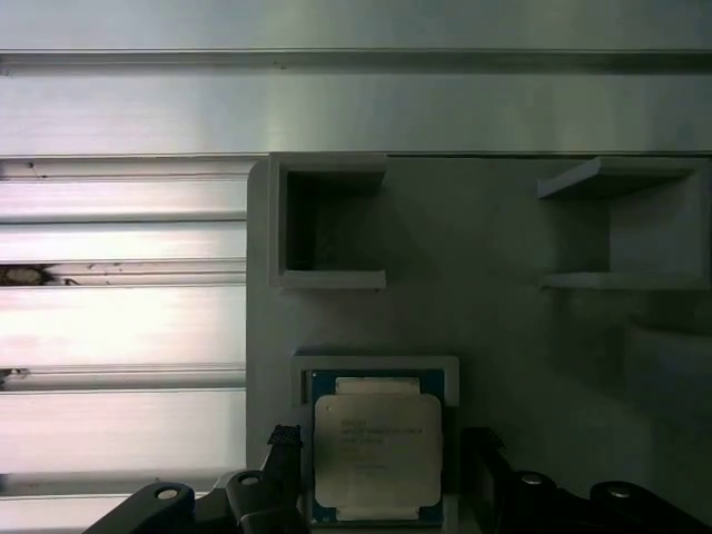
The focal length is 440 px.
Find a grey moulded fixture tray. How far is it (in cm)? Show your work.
Pixel: (651, 221)
Endpoints: (624, 157), (624, 289)
Apparent size = 289 - 157 = 132 px
Physical size ~ 3.9 cm
Distance from the camera = focal length * physical size / apparent size = 440 * 3.9 / 132 = 13.0 cm
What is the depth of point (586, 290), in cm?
16.4
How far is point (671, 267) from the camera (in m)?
0.133
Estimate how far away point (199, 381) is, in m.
0.168
